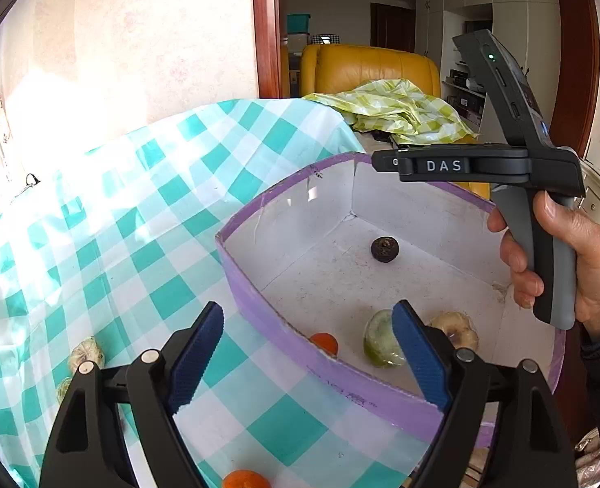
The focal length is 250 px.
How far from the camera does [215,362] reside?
0.785 feet

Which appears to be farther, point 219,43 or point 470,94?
point 470,94

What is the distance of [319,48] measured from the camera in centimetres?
111.2

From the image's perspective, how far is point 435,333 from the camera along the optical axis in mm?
84

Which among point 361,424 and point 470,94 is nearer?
point 361,424

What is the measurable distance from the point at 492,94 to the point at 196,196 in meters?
0.483

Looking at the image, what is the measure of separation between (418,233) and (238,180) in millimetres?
326

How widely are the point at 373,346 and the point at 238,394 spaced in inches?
5.56

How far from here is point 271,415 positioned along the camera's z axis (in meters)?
0.199

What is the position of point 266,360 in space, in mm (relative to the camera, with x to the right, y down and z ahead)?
(-35, 122, 243)

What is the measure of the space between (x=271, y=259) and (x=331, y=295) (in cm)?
8.6

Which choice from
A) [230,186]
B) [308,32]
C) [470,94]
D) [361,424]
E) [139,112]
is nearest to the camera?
[361,424]

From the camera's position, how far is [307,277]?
1.052 ft

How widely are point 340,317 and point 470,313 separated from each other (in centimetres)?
17.4

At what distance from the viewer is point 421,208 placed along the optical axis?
0.315 meters

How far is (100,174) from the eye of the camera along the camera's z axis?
39.1 cm

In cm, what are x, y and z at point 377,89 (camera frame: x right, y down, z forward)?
(38.1, -76.9, 103.7)

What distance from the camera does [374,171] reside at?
1.096 ft

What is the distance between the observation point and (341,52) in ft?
3.468

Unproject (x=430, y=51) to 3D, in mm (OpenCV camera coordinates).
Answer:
(1650, -2466, 2189)

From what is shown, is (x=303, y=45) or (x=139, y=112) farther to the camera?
(x=303, y=45)

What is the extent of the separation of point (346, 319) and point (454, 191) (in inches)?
8.19

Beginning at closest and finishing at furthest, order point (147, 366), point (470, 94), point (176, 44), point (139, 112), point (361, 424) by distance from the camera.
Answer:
point (147, 366)
point (361, 424)
point (176, 44)
point (139, 112)
point (470, 94)
